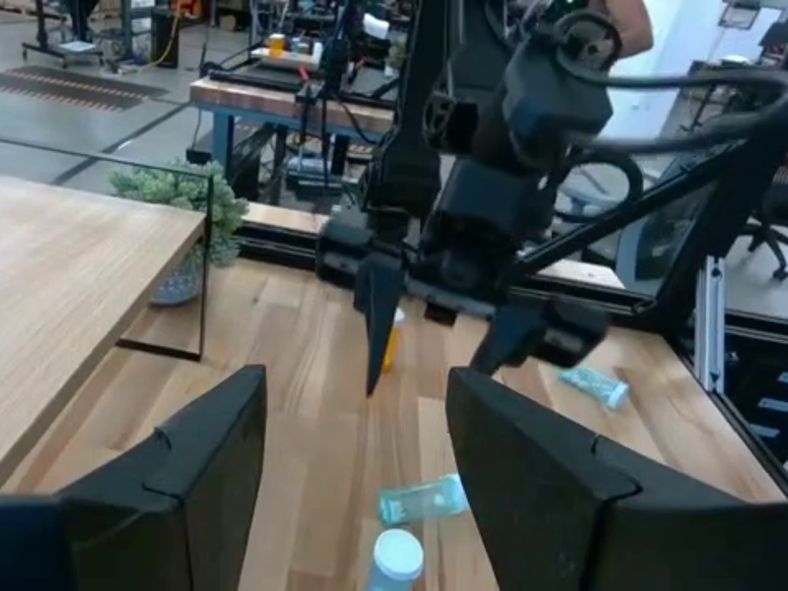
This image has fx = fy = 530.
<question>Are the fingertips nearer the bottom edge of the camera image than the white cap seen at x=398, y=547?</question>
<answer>No.</answer>
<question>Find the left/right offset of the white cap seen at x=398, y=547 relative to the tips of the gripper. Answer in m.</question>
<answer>0.033 m to the right to line up with the white cap seen at x=398, y=547.</answer>
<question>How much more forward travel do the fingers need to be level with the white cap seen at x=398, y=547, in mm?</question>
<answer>I'd say 129 mm.</answer>
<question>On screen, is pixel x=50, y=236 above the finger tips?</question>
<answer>Yes.</answer>
